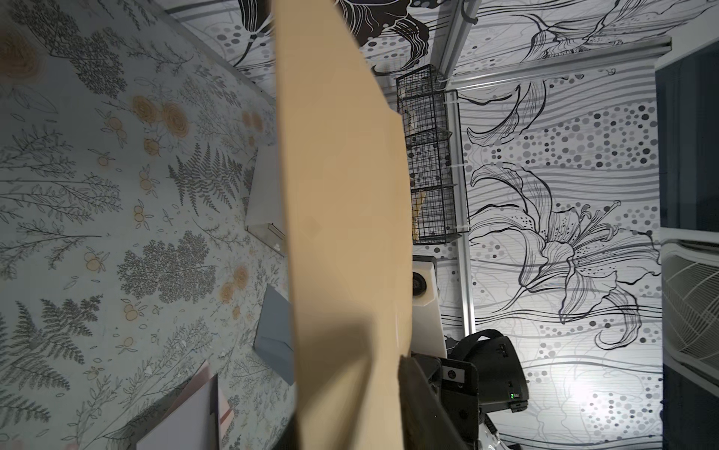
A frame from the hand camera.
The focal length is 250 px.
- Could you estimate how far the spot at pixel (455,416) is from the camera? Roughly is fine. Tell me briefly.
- Roughly 7 centimetres from the viewpoint.
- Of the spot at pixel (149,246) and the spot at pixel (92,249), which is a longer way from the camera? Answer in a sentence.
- The spot at pixel (149,246) is the farther one.
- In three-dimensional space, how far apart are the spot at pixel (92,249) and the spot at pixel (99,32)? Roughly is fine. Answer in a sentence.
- It's about 20 centimetres.
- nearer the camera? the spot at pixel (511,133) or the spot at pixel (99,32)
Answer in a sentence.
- The nearer one is the spot at pixel (99,32).
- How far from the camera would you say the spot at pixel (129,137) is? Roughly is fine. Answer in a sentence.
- It's roughly 27 centimetres from the lens.
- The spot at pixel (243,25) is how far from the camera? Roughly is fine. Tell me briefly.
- Looks like 40 centimetres.
